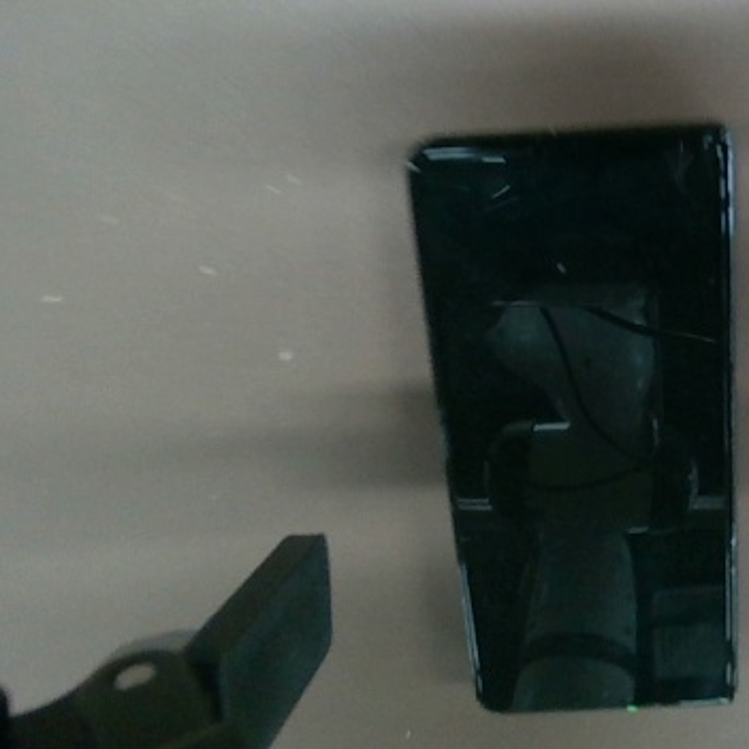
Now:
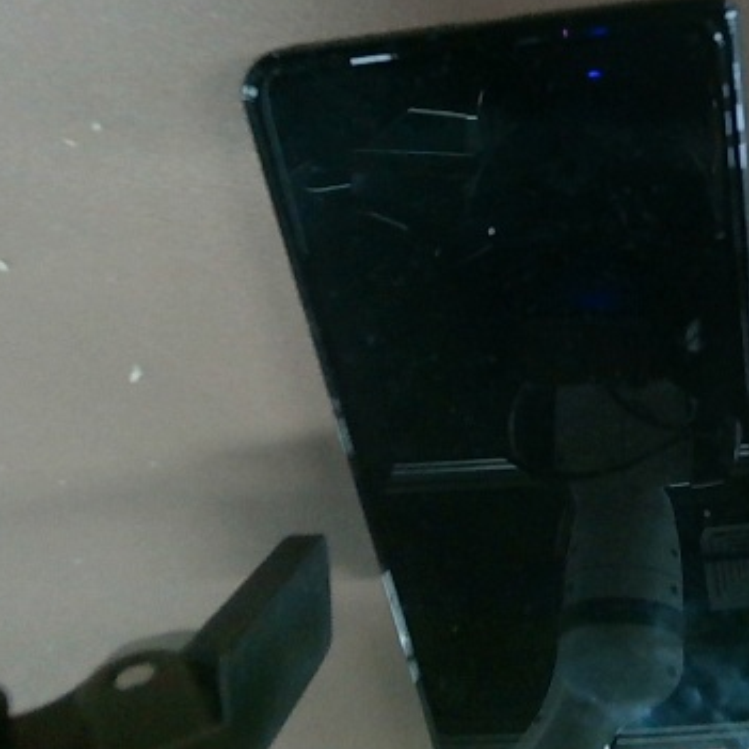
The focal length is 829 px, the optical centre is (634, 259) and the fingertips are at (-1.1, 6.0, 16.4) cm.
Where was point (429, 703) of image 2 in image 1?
[474, 617]
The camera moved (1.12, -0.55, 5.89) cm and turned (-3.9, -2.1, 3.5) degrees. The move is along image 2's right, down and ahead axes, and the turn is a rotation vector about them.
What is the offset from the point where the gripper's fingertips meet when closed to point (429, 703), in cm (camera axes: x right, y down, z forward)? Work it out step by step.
Match in image 1: (474, 617)
Lens distortion: small
Corrected for the turn = (474, 617) rotated by (3.9, 2.1, -3.5) degrees = (529, 558)
Parallax in y = 558 - 703 = -145 px
Pixels from centre = 558 - 259 = 299 px
Depth = (focal length * move down - pixels from centre * move ahead) / parallax = (829 * (-0.55) - 299 * 5.89) / (-145) = (-455.95 - 1761.11) / (-145) = -2217.06 / (-145) = 15.3 cm
Right of the camera = (x - centre x) * depth / focal length = (429 - 634) * 15.3 / 829 = -3.8 cm
Down from the camera = (y - centre y) * depth / focal length = (703 - 259) * 15.3 / 829 = 8.2 cm
Offset = (right, down, depth) - fingertips = (-3.8, 8.2, 15.3) - (-1.1, 6.0, 16.4) = (-2.7, 2.2, -1.1) cm
Between the fingers? no
